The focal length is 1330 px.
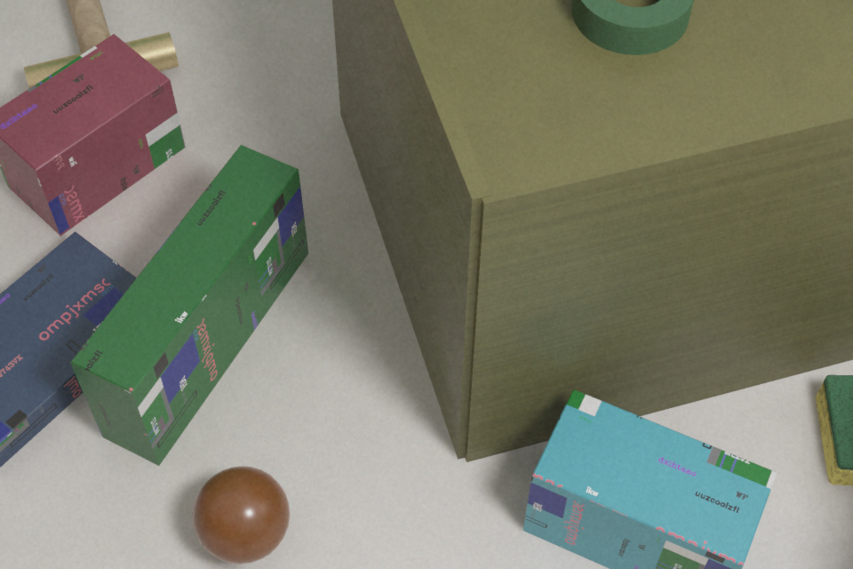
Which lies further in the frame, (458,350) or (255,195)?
(255,195)

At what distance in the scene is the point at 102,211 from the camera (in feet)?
3.086

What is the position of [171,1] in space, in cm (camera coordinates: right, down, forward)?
(-20.3, -22.5, 105.7)

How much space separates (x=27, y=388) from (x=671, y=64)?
0.445m

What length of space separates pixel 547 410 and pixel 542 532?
7.3 centimetres

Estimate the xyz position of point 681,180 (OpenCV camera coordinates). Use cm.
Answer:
(12.4, -5.1, 64.3)

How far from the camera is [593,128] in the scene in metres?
0.637

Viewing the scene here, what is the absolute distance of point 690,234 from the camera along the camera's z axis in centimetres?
68.6

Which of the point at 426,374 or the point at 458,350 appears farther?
the point at 426,374

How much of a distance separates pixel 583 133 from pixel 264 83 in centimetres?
43.1

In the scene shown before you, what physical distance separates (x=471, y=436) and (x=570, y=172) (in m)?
0.237

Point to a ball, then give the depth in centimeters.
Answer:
[241,515], 75.4 centimeters

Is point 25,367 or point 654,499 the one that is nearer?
point 654,499

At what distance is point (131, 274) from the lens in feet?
2.894

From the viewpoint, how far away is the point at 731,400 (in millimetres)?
858

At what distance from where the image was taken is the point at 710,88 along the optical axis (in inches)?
25.65

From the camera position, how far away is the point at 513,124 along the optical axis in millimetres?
638

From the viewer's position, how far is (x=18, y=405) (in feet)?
2.709
